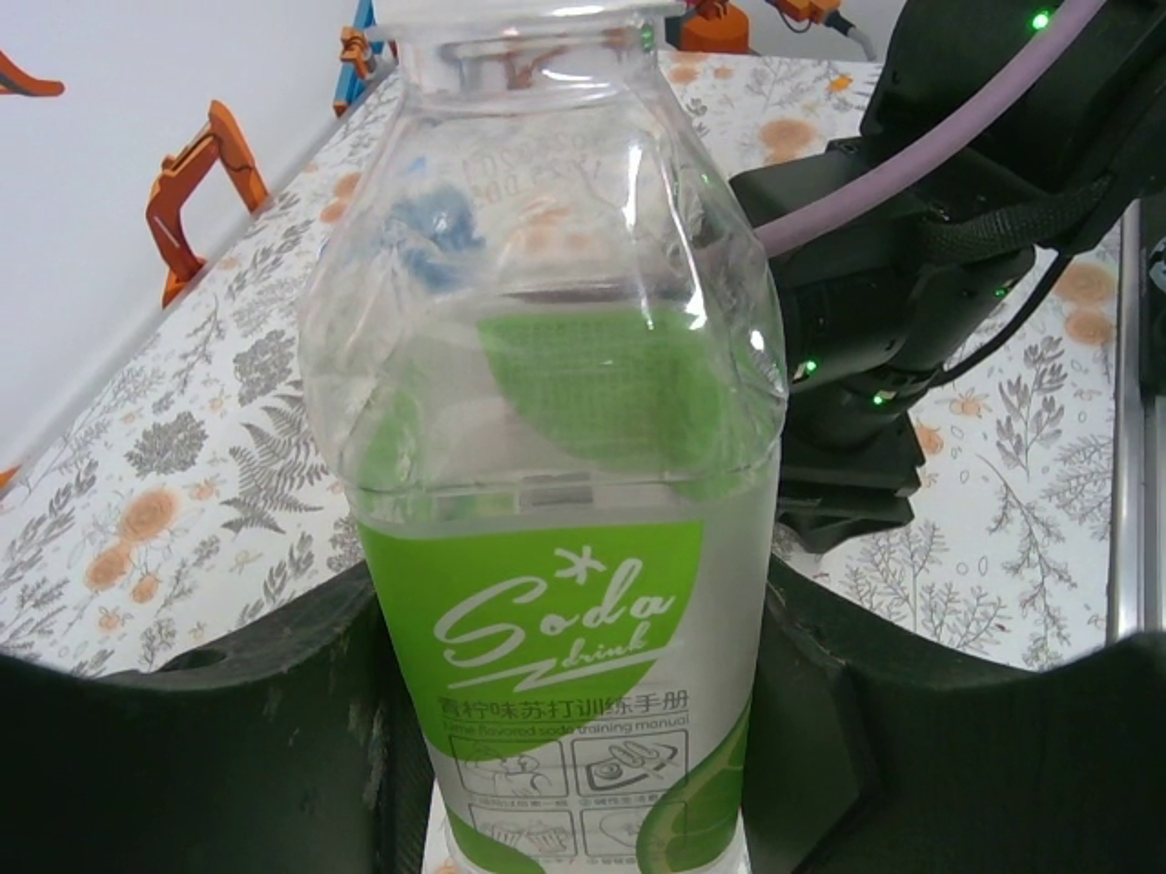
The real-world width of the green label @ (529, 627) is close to 3.5 centimetres.
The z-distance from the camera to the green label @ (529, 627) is 8.2 centimetres.
